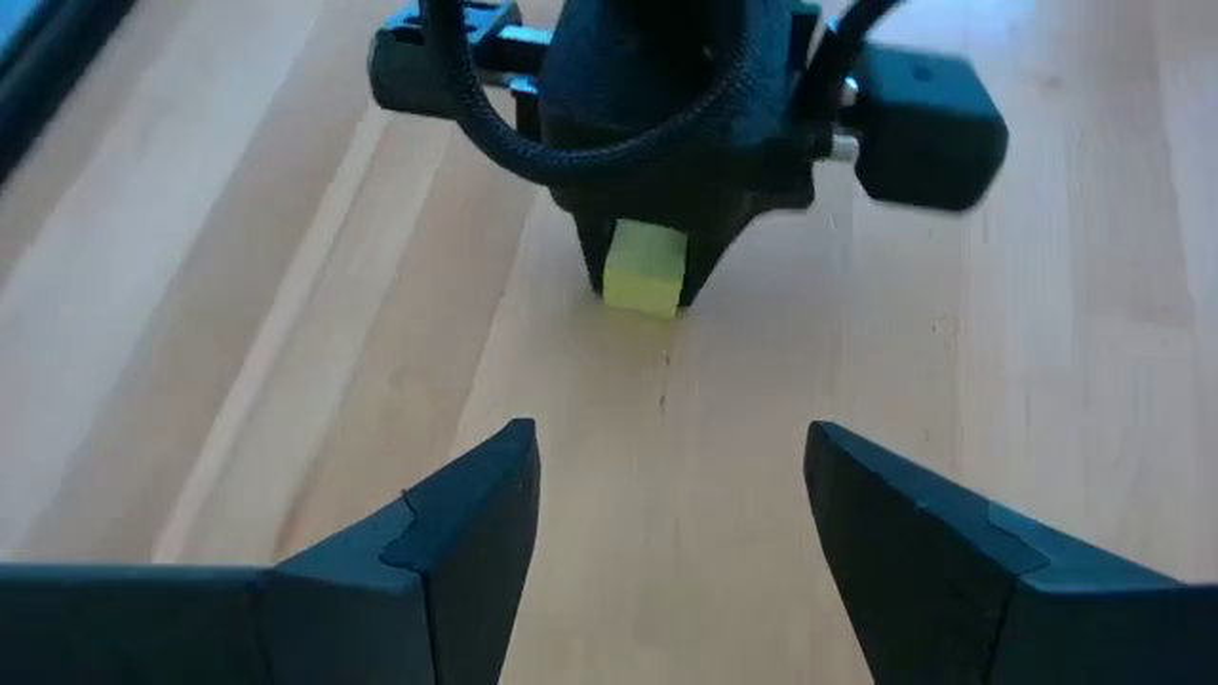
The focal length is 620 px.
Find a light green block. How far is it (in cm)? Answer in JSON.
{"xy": [644, 263], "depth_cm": 23.5}
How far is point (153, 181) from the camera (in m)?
0.282
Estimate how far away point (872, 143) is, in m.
0.182
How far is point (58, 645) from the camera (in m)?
0.036
